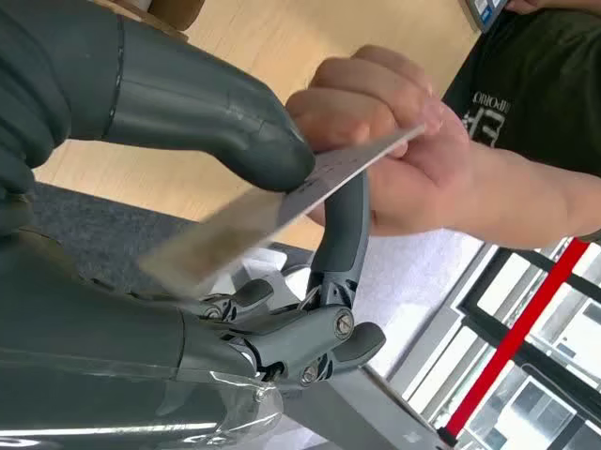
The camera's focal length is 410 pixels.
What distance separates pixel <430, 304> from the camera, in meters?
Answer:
3.11 m
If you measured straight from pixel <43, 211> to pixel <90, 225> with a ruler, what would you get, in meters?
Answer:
0.12 m
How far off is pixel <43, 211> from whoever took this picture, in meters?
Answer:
1.04 m
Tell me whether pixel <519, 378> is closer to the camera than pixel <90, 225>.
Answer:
No
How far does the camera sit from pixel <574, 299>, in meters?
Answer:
2.83 m
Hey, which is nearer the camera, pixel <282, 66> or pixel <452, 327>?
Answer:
Pixel <282, 66>
